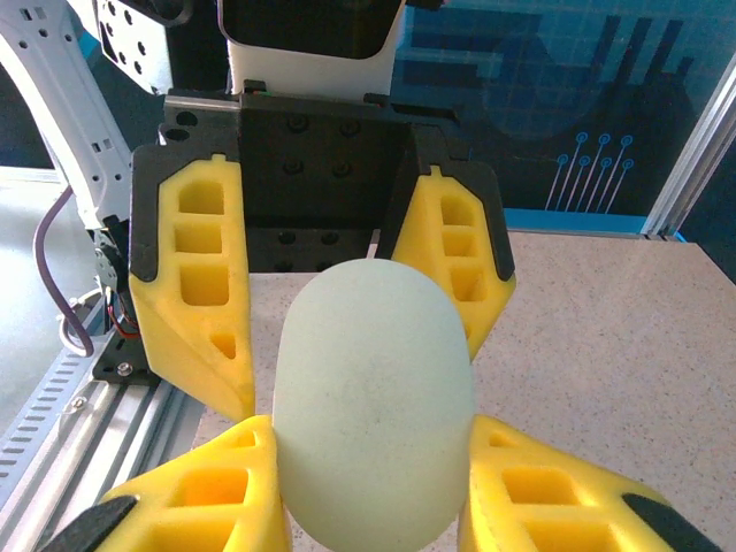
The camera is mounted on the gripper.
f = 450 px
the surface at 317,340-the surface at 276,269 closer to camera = The surface at 317,340.
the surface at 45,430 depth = 41.9 cm.
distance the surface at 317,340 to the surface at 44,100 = 40.4 cm.
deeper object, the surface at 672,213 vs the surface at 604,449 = The surface at 672,213.
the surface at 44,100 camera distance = 36.1 cm.
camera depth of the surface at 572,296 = 61.6 cm.
